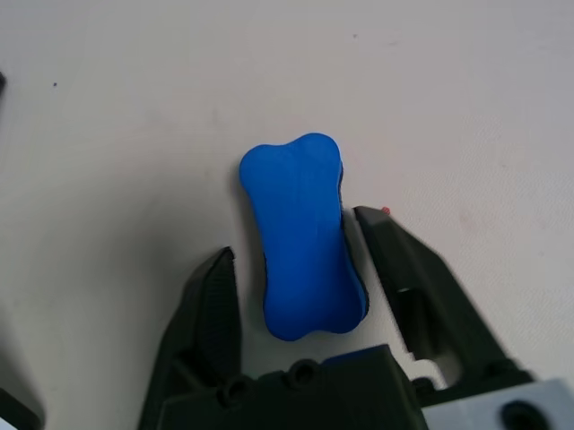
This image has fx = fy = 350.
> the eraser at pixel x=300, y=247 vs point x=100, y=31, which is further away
Point x=100, y=31
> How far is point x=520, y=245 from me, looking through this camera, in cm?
About 15.1 cm
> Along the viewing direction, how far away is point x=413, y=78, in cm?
About 16.5 cm
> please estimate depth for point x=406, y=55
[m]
About 0.167 m
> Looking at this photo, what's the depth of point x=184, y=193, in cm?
About 16.4 cm
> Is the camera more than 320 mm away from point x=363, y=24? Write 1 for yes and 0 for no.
0
